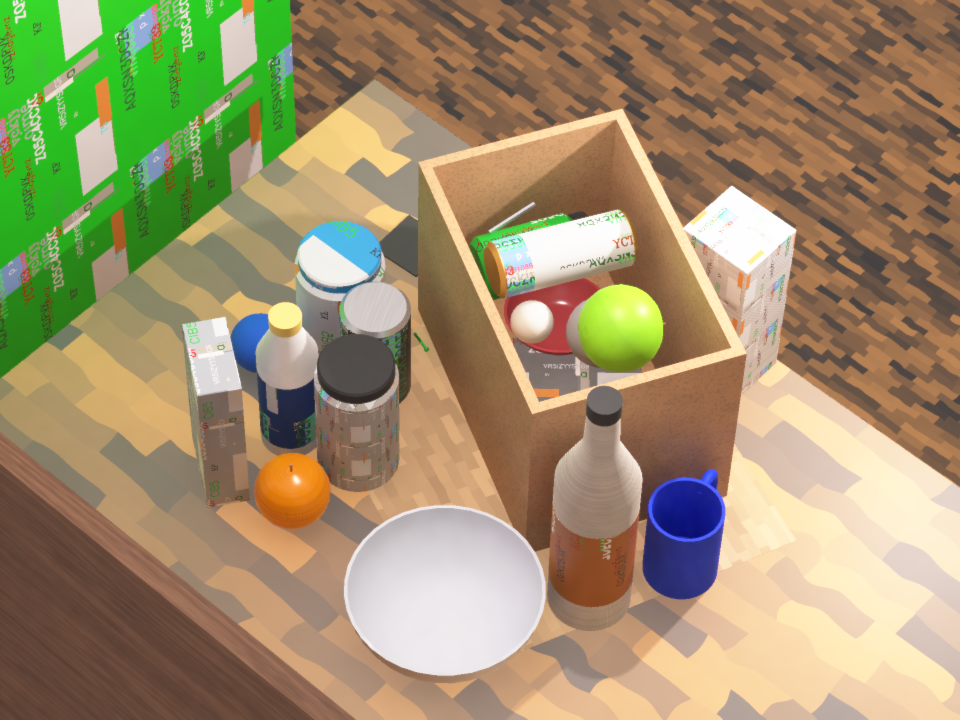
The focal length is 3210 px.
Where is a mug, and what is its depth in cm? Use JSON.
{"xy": [684, 536], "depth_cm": 294.5}
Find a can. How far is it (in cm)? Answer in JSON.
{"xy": [560, 253], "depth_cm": 290.4}
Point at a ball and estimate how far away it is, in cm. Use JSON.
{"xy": [532, 321], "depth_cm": 292.8}
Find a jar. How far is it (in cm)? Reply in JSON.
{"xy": [357, 412], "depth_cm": 286.7}
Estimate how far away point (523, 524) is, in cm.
290.8
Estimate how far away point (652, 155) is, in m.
4.35
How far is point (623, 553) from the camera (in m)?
2.80
